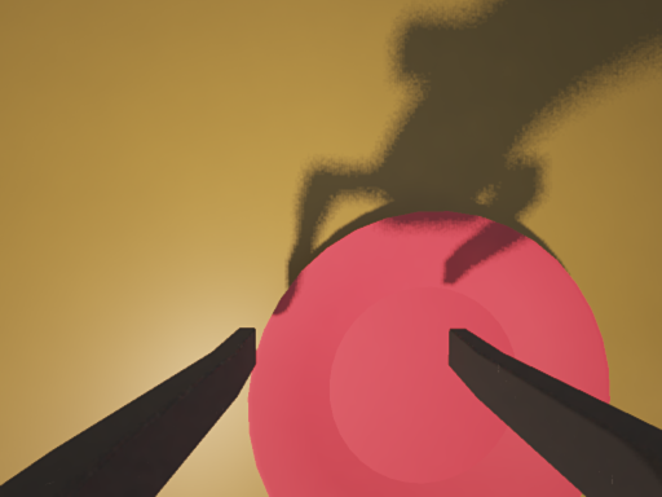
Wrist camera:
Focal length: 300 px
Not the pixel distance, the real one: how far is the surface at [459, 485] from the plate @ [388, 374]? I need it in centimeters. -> 9.3 cm
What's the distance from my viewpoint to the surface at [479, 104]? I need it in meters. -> 0.216 m
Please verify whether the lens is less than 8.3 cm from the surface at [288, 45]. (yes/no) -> no
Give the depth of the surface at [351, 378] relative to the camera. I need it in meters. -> 0.202 m
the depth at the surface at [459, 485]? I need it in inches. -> 8.1 in
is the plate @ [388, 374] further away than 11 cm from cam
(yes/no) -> yes
